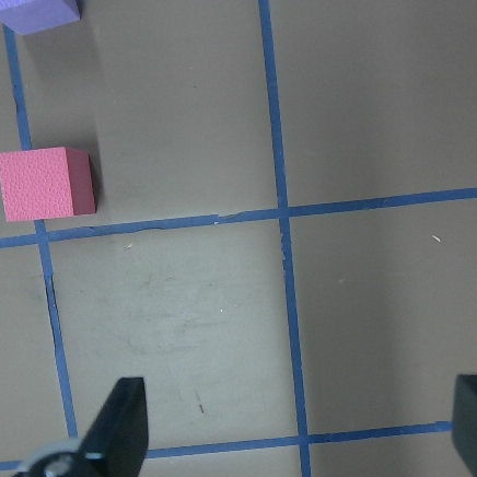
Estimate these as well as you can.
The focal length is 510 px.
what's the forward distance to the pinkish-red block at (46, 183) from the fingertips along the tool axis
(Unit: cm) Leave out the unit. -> 29.0
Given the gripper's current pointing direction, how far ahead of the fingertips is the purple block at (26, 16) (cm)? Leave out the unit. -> 32.2
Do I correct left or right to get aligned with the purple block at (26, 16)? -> left
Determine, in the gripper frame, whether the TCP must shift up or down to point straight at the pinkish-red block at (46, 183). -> up
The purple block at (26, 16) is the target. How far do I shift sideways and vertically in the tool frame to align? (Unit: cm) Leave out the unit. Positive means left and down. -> 22.3, -18.7
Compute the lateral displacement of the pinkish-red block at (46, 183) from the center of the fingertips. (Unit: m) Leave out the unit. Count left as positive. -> 0.203
